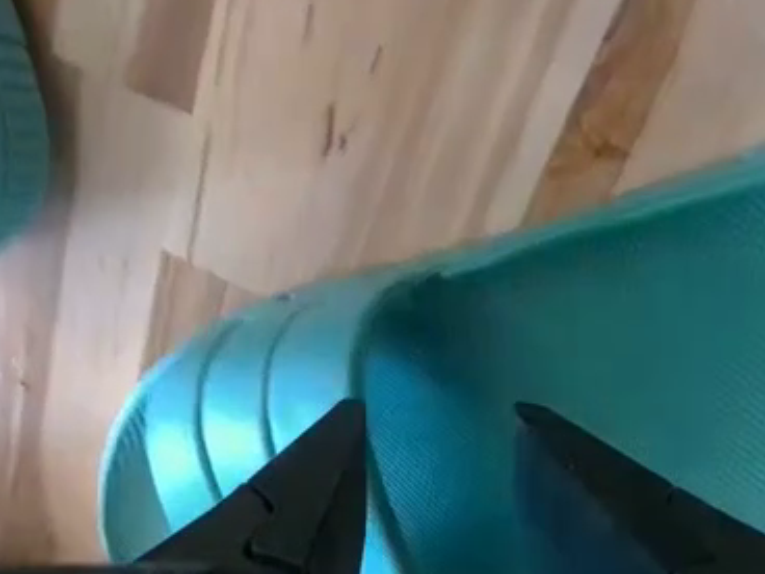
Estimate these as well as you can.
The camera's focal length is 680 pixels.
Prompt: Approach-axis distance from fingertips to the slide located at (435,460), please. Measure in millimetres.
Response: about 40mm

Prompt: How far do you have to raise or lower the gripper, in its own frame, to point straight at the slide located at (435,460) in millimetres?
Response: 29mm down

